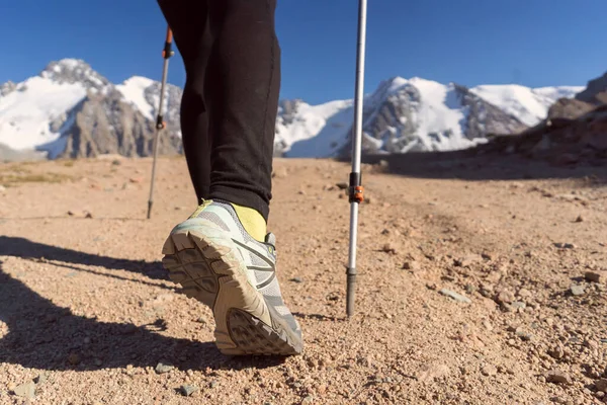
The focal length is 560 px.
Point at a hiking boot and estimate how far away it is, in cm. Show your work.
Location: (233, 281)
Edges: (190, 217), (281, 354)
Size in pixels = √((281 − 190)² + (354 − 217)²) = 164 px
True size ≈ 21.2 cm
Distance = focal length × true size / size in pixels = 560 × 21.2 / 164 = 72.4 cm
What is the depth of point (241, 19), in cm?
77.5
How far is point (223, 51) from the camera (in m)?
0.765
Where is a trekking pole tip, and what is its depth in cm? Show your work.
Location: (350, 293)
Edges: (349, 317), (351, 270)
Size in pixels = √((351 − 349)² + (317 − 270)²) = 47 px
True size ≈ 7.7 cm
Distance = focal length × true size / size in pixels = 560 × 7.7 / 47 = 91.7 cm
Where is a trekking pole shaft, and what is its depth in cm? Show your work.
Location: (160, 112)
Edges: (148, 218), (168, 27)
Size in pixels = √((168 − 148)² + (218 − 27)²) = 192 px
True size ≈ 64.6 cm
Distance = focal length × true size / size in pixels = 560 × 64.6 / 192 = 188.4 cm
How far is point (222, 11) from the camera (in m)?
0.783
